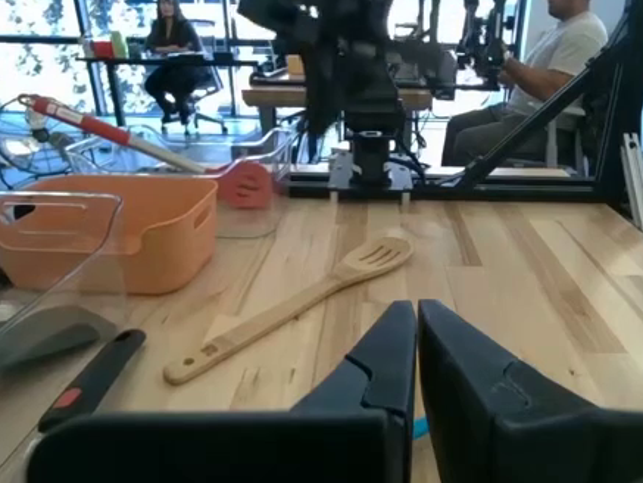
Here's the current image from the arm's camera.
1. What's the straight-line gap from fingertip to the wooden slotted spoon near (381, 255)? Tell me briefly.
Roughly 43 centimetres.
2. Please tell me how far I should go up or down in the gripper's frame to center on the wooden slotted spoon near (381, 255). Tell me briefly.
Go 15 centimetres down.
